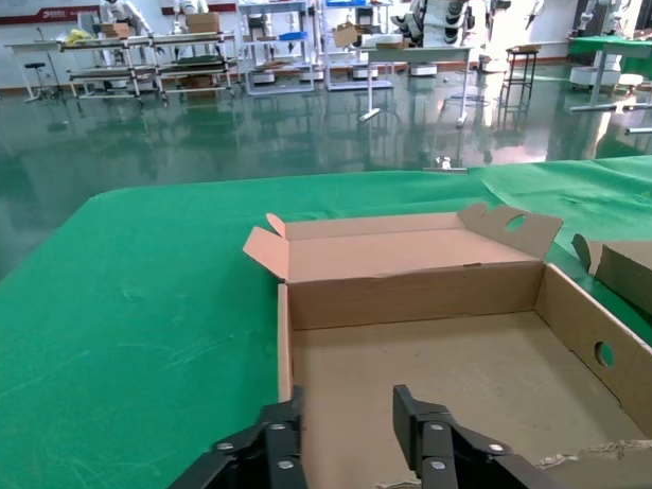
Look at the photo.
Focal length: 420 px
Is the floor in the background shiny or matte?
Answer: Shiny
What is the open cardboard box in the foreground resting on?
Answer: It is resting on a surface covered with a green cloth.
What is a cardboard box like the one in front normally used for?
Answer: It is normally used for packing, storing or shipping things.
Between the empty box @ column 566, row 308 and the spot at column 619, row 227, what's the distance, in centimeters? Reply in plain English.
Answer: Roughly 26.9 cm in a straight line.
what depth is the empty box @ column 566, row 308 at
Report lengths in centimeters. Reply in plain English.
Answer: Looks like 35.2 cm.
